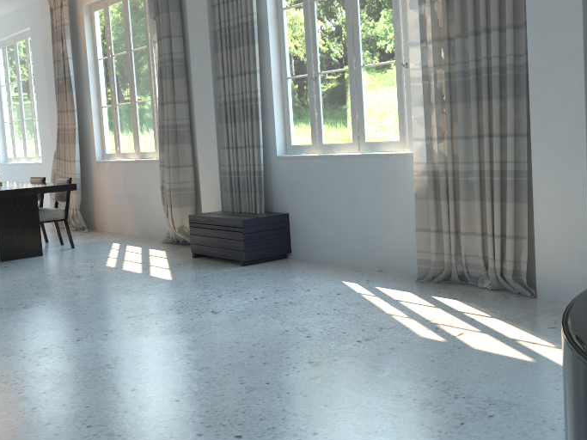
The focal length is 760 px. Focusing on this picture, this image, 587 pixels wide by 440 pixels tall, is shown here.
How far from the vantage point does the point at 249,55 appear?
6873 millimetres

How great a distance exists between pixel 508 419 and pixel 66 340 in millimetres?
2673

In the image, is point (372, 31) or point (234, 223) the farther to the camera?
point (234, 223)

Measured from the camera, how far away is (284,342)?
409 centimetres

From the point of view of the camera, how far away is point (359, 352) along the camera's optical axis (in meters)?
3.80

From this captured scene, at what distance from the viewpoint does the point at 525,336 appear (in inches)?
152

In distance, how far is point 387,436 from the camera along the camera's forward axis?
9.00ft

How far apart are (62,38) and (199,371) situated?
745 centimetres

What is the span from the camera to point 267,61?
268 inches

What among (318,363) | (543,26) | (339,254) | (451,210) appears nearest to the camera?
(318,363)

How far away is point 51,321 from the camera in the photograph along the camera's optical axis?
498 cm

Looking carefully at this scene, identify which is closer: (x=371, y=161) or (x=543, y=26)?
(x=543, y=26)

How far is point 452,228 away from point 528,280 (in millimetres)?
625

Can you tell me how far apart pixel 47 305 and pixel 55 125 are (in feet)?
18.7

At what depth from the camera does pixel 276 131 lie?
6.83m

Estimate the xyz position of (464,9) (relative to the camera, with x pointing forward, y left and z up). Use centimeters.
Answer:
(493, -112, 139)

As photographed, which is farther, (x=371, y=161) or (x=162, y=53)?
(x=162, y=53)

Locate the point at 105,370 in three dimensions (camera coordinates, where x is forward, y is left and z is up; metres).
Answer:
(3.81, 0.92, -0.74)

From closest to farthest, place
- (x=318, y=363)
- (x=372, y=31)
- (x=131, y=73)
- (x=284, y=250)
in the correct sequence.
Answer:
(x=318, y=363) → (x=372, y=31) → (x=284, y=250) → (x=131, y=73)

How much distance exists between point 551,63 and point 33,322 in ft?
11.8

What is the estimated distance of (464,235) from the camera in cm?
510

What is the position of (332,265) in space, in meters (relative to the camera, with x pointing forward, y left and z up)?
(6.32, -0.32, -0.38)

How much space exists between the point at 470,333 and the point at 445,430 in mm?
1313
